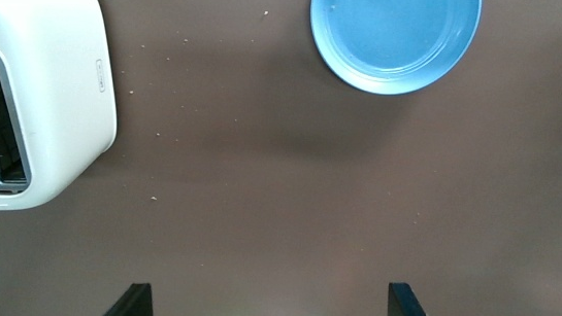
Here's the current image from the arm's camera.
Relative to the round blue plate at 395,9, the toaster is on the left in the image.
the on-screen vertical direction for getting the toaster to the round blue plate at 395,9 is up
